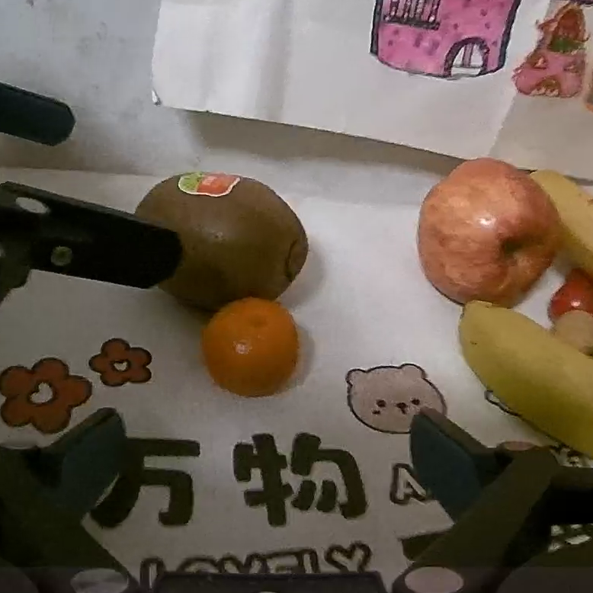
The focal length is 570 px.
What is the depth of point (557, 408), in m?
0.19
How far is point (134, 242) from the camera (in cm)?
14.5
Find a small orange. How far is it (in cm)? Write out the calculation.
Location: (251, 345)
Endpoints: (246, 298), (256, 397)
Apparent size = sqrt((256 - 246)**2 + (397 - 298)**2) = 100 px
Real size ~ 3.3 cm
Depth = focal length * real size / apparent size = 570 * 3.3 / 100 = 18.8 cm
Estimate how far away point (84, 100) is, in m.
0.26
